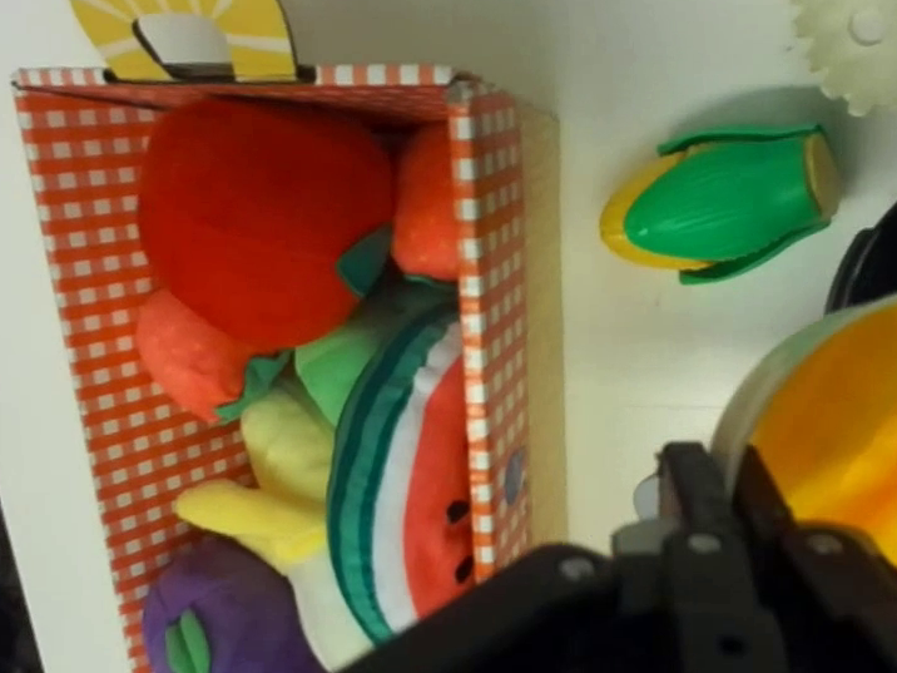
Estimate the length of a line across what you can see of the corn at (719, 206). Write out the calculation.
True span ≈ 4.7 cm
Edges: (699, 133), (739, 274)
Span in pixels = sqrt((739 - 699)^2 + (274 - 133)^2) = 147 px
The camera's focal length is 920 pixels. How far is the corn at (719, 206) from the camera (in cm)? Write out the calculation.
Distance = focal length * true span / span in pixels = 920 * 4.7 / 147 = 29.4 cm
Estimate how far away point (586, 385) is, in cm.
37.1
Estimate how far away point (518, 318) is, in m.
0.302
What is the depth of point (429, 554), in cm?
30.5
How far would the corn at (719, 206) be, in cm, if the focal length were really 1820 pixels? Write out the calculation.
Distance = focal length * true span / span in pixels = 1820 * 4.7 / 147 = 58.2 cm
